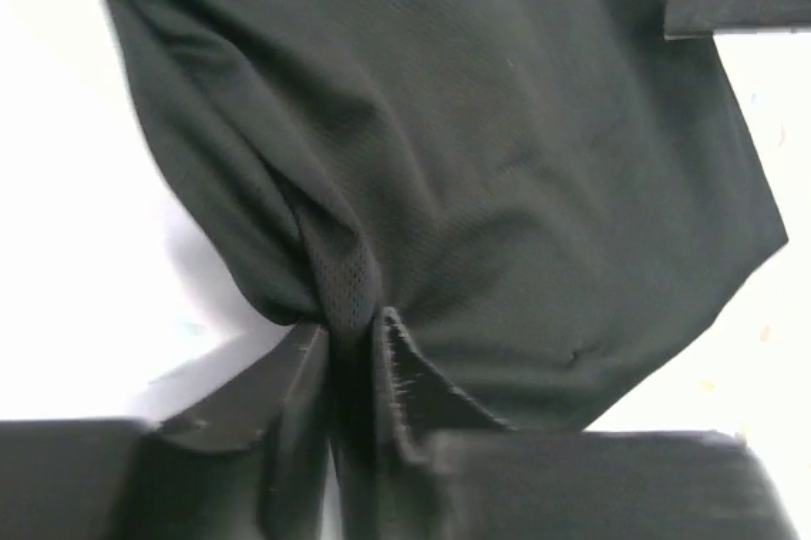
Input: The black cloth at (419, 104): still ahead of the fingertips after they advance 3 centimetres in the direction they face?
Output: Yep.
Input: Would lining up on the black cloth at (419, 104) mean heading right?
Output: Yep.
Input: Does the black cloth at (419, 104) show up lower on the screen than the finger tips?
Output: Nope.
